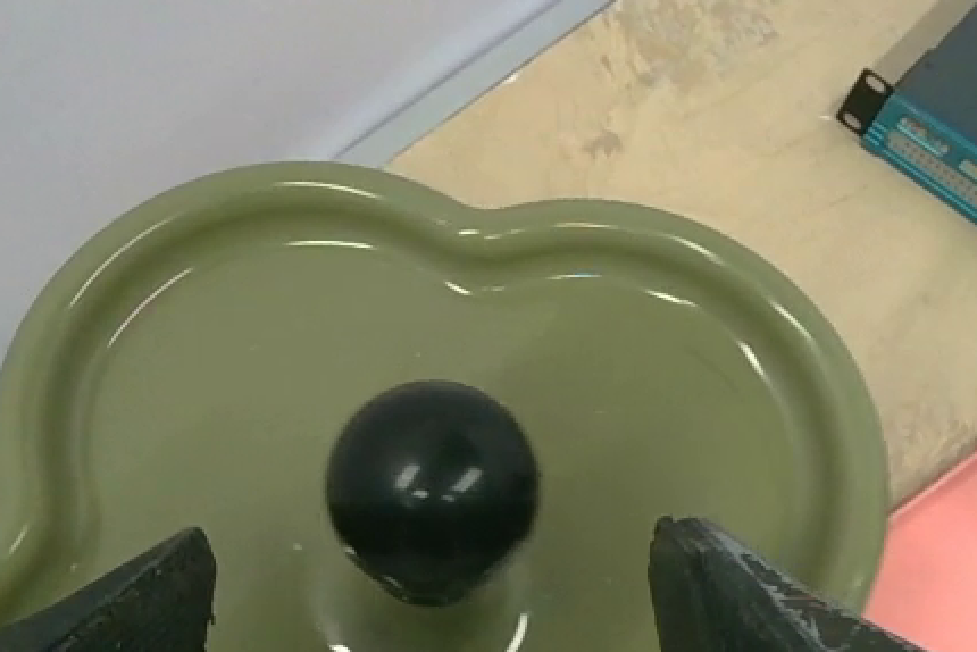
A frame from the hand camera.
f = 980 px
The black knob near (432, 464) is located 2.1 cm from the end effector's fingertips.
